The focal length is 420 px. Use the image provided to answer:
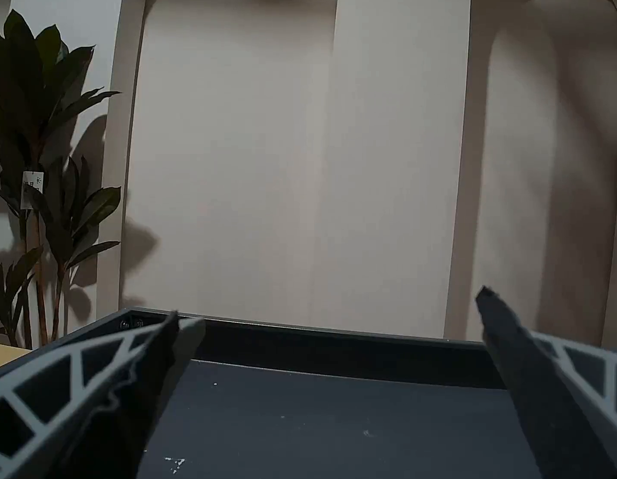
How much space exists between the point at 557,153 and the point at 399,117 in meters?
0.749

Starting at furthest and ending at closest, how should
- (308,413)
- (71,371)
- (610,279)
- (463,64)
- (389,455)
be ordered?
(610,279)
(463,64)
(308,413)
(389,455)
(71,371)

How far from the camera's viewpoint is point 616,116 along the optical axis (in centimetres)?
159.5

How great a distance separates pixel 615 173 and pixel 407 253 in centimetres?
103.3

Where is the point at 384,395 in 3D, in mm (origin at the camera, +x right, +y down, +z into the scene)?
(82, 172, 458)

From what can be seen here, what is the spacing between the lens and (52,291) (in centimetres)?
153.7

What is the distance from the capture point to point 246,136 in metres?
1.667

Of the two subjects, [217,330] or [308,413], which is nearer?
[308,413]

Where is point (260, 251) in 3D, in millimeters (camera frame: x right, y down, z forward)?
(-196, 54, 1709)

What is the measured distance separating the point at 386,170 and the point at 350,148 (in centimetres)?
15.2

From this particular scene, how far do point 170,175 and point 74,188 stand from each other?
361 millimetres

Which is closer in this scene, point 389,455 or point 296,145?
point 389,455

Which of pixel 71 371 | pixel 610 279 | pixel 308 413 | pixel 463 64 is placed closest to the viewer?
pixel 71 371

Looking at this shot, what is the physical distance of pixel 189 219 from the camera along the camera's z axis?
1.712 metres

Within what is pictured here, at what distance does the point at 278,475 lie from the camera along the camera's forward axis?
1.062ft

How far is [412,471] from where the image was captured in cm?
33.1

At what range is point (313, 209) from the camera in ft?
5.512

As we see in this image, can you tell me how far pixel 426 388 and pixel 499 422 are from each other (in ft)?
0.311

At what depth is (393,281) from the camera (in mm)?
1509

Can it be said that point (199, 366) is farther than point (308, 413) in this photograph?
Yes

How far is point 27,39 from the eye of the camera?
3.805ft

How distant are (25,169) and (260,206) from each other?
830mm

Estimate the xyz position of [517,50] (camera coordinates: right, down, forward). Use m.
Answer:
(0.869, -0.785, 1.592)
